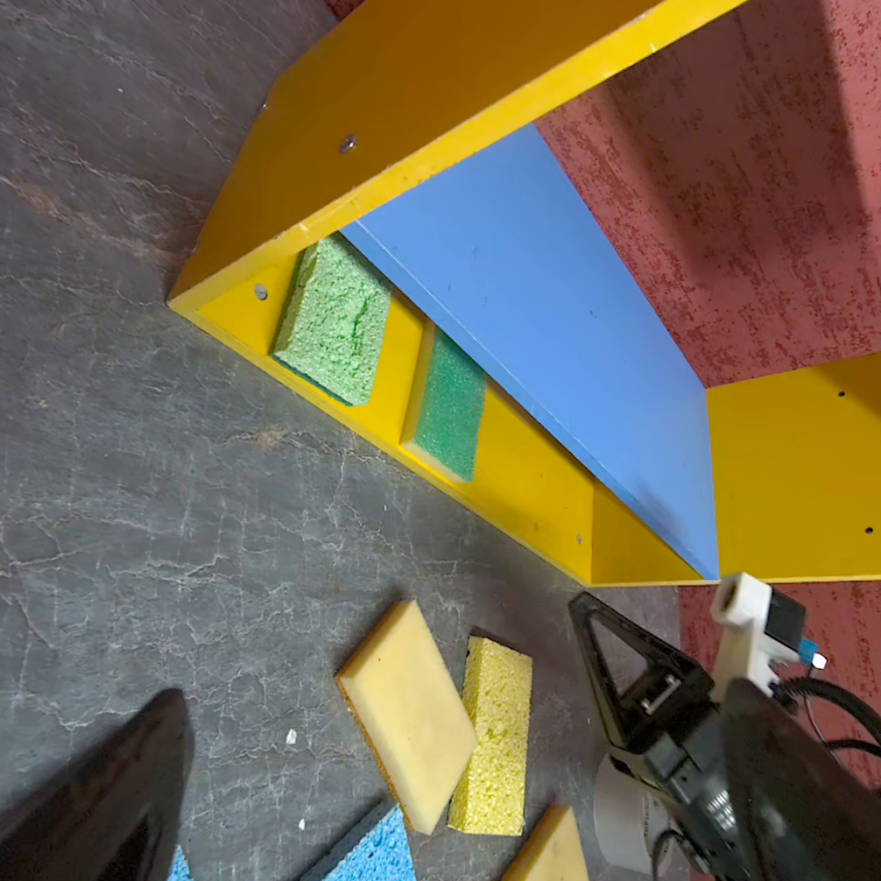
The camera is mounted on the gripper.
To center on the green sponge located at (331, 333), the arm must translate left.
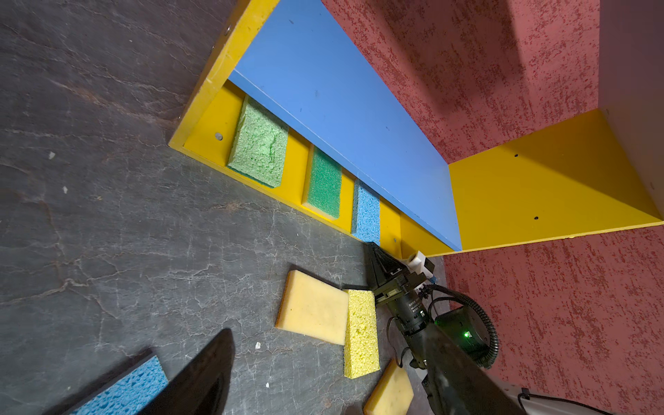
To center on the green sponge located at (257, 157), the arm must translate left.
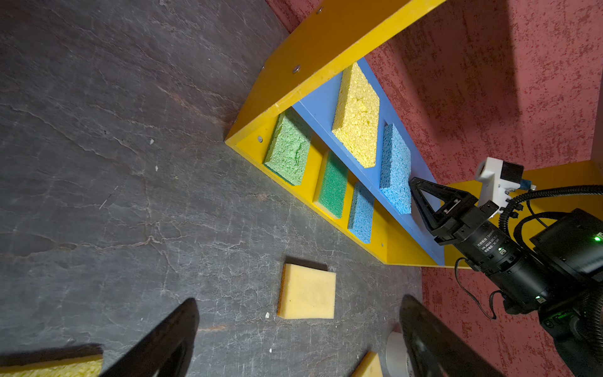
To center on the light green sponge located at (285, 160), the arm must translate left.
